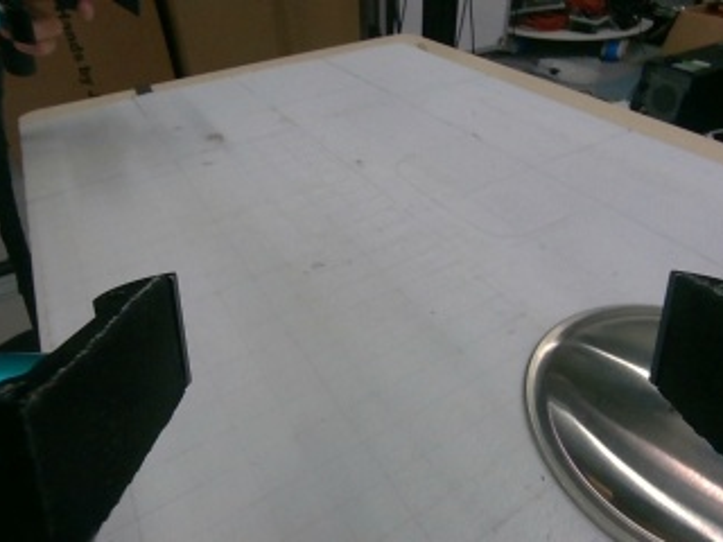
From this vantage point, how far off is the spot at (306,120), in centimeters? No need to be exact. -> ~50 centimeters
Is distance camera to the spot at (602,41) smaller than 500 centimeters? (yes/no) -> Yes
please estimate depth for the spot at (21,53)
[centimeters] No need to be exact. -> ~41 centimeters
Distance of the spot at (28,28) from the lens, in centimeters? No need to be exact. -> ~33 centimeters
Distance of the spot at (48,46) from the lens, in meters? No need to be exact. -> ~0.42 meters
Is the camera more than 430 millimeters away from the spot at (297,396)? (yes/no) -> No
